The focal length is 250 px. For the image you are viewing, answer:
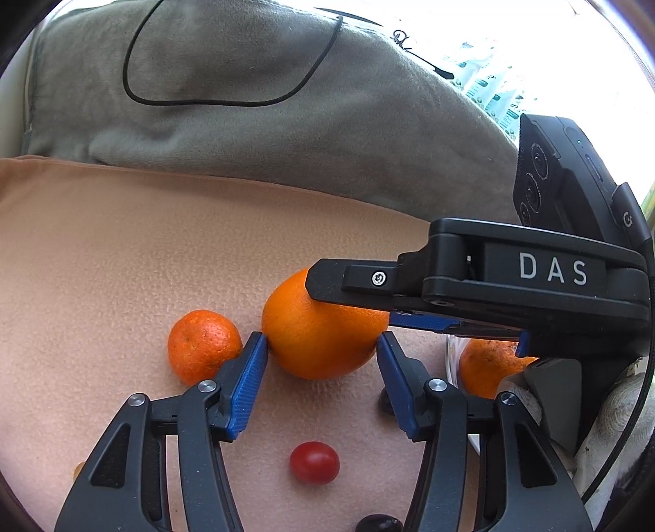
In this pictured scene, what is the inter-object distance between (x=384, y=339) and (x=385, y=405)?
0.203ft

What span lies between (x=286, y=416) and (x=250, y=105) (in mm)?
205

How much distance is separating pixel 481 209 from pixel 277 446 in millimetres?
387

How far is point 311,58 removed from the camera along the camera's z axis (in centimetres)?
14.9

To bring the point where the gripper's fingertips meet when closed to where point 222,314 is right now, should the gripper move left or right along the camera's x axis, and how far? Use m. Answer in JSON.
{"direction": "left", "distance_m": 0.062}

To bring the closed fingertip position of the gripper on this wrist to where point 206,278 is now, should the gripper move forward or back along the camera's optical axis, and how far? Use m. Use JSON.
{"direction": "forward", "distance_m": 0.028}

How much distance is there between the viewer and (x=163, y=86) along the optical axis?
0.434ft

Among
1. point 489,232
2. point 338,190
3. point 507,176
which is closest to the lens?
point 489,232

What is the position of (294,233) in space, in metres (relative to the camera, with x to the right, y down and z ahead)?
(-0.024, -0.034, 0.220)

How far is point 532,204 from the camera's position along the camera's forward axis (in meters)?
0.105

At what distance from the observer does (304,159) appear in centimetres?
21.0

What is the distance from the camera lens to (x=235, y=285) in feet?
0.540

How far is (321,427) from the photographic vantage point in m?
0.124

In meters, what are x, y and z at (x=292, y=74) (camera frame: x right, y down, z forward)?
(-0.024, -0.160, 0.156)

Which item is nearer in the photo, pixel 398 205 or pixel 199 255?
pixel 199 255

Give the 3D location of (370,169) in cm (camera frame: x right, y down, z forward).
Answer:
(4.8, -10.3, 23.5)

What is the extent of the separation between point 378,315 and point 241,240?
4.96 inches

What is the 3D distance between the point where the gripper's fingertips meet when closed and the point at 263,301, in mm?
55

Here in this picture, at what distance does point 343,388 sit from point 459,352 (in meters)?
0.105

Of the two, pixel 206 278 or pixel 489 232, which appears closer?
pixel 489 232

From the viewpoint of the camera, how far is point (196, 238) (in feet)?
0.574

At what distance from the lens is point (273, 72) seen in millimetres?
152

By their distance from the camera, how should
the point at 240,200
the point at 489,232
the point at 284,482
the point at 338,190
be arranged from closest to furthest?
the point at 489,232 → the point at 284,482 → the point at 240,200 → the point at 338,190

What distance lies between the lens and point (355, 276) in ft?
0.298

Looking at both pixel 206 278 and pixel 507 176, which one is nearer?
pixel 206 278

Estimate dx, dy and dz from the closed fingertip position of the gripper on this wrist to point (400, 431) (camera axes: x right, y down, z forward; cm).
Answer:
(5.1, 6.9, 0.5)

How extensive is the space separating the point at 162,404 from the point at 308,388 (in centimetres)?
8.9
